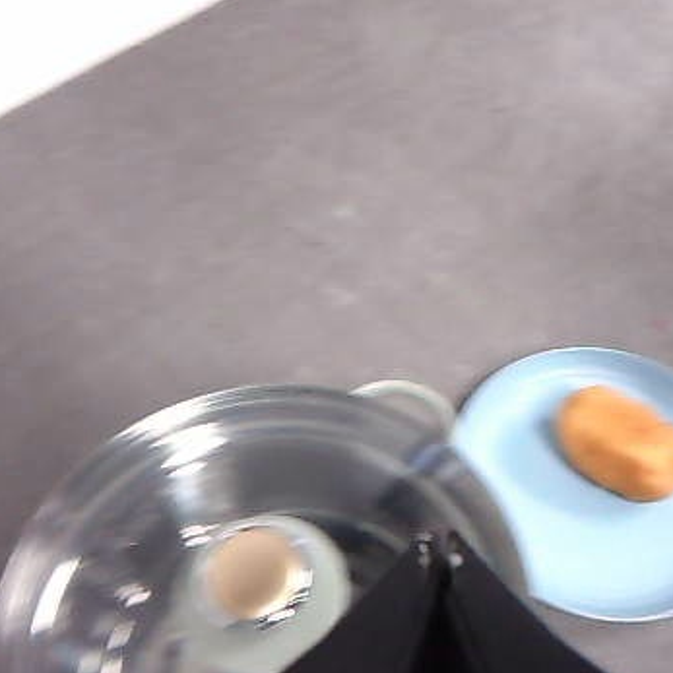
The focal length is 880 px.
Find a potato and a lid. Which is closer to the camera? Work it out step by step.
Potato: at (623, 443), depth ≈ 56.7 cm
Lid: at (117, 578), depth ≈ 43.0 cm
Depths: 43.0 < 56.7
Closer to the camera: lid
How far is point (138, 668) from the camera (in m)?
0.432
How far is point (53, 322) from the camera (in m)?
0.651
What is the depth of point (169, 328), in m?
0.655
